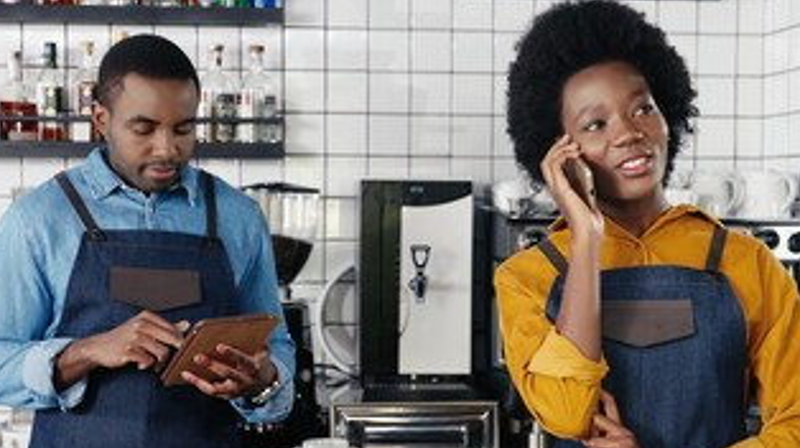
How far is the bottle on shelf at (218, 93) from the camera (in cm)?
415.6
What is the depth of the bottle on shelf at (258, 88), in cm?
419.9
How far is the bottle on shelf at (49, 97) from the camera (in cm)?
411.3
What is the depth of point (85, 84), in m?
4.117
